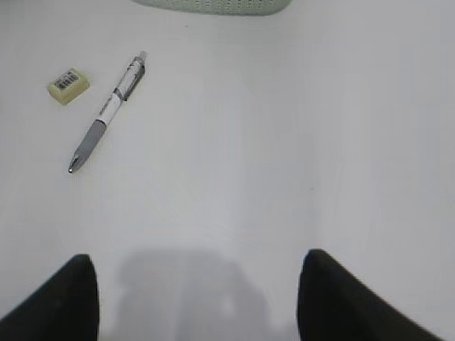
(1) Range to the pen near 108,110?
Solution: approx. 40.5 cm
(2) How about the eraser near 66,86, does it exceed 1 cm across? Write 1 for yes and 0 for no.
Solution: 1
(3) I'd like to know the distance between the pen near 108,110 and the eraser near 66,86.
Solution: approx. 4.7 cm
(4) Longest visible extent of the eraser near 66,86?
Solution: approx. 3.6 cm
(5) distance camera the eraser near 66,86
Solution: approx. 41.4 cm
